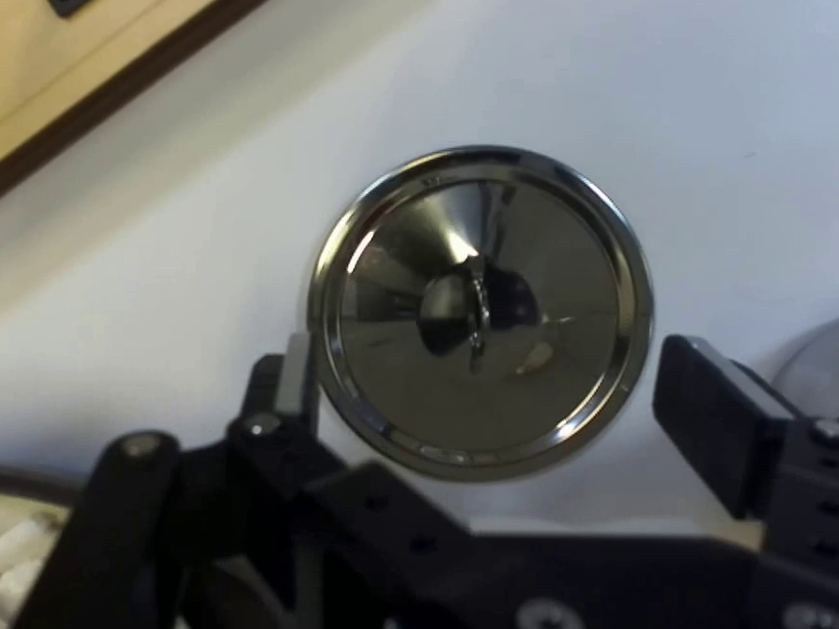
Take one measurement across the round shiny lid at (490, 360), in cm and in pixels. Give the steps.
True span: about 9.5 cm
Endpoints: (445, 150), (515, 476)
Apparent span = sqrt((515 - 445)^2 + (476 - 150)^2) = 333 px
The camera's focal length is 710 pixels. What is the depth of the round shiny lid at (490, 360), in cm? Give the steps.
Distance from the camera = focal length * true span / apparent span = 710 * 9.5 / 333 = 20.3 cm
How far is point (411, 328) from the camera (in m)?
0.197
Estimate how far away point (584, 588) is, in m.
0.085
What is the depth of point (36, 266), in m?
0.211
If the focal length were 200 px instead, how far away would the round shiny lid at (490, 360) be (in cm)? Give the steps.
Distance from the camera = focal length * true span / apparent span = 200 * 9.5 / 333 = 5.7 cm
